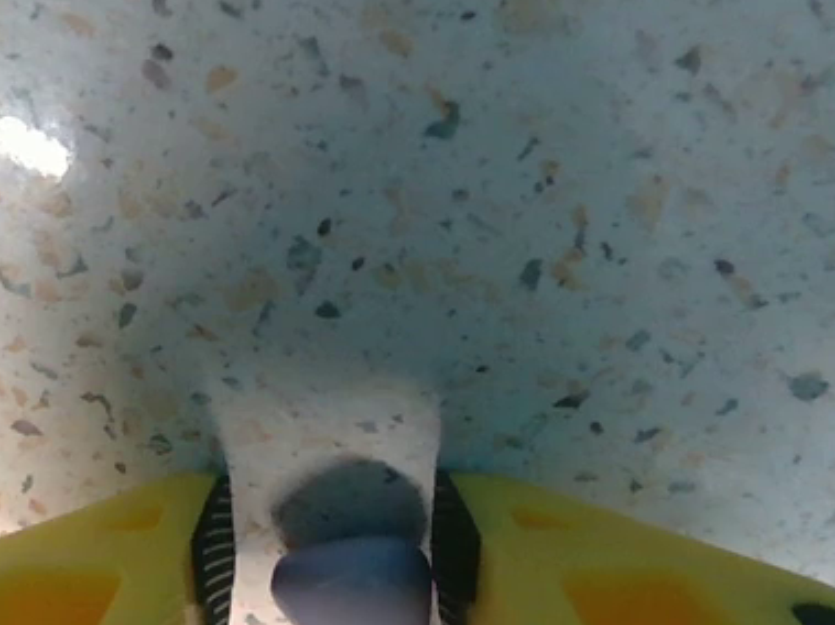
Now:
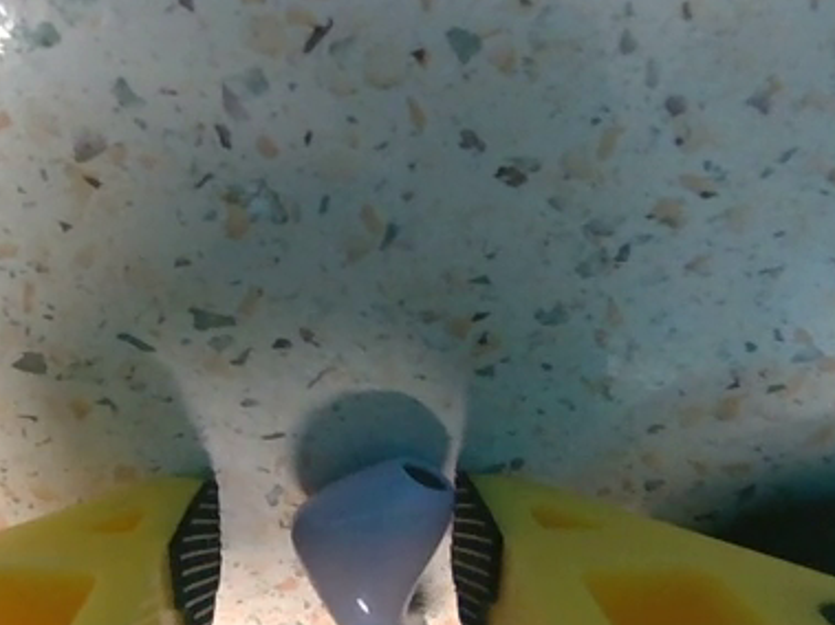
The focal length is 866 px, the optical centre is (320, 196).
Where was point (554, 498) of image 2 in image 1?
on the gripper
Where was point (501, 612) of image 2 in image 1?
on the gripper
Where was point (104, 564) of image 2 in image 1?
on the gripper
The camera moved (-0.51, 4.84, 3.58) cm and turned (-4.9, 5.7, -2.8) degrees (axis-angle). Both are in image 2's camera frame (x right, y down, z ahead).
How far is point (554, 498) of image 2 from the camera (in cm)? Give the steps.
Same point in image 1: it moves with the camera, so can't triangulate
Estimated depth ≈ 8.1 cm
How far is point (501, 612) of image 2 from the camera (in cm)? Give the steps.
Same point in image 1: it moves with the camera, so can't triangulate
Estimated depth ≈ 7.4 cm
